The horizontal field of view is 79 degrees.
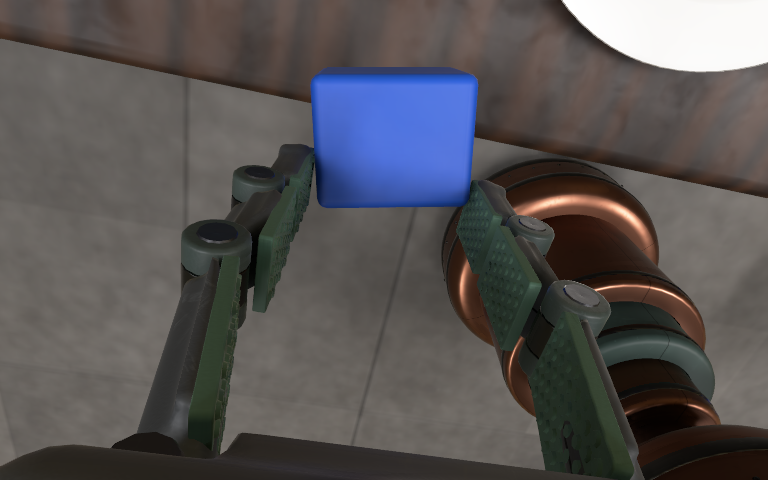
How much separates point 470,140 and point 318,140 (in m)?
0.056

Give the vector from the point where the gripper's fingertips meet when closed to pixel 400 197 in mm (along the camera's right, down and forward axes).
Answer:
(4, -6, 8)

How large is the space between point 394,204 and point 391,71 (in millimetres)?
49

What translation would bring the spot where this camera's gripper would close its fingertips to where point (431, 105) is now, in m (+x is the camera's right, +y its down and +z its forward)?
(0.014, -0.038, -0.005)

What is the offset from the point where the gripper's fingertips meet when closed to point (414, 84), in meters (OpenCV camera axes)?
(0.008, -0.044, -0.008)

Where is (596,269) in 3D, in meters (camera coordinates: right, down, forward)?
(0.384, 0.053, 0.838)

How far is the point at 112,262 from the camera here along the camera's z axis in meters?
1.309

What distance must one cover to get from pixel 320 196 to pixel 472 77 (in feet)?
0.230

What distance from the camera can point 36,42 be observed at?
303 mm

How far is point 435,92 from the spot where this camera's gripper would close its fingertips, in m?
0.045

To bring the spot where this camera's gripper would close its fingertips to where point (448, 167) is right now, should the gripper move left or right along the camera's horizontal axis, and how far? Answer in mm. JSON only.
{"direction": "right", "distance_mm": 22}

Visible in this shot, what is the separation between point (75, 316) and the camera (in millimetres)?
1399

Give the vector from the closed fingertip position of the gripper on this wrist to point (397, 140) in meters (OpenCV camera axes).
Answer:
(0.003, -0.026, -0.001)

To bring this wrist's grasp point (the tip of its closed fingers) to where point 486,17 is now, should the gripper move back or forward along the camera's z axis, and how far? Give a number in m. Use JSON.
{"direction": "forward", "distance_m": 0.125}

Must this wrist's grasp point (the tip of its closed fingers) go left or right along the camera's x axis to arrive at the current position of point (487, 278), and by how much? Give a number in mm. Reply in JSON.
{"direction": "right", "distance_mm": 31}

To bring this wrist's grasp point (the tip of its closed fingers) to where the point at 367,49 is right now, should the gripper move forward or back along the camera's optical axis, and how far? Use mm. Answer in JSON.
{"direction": "forward", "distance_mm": 133}

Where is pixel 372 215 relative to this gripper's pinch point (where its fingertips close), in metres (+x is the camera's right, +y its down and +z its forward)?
(-0.033, -0.056, 1.078)

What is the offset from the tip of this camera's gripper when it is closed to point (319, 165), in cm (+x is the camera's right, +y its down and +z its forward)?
(-2.6, -1.8, 0.2)

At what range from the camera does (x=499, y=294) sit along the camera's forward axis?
140 millimetres

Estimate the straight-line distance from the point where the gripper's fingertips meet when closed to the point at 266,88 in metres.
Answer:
0.193
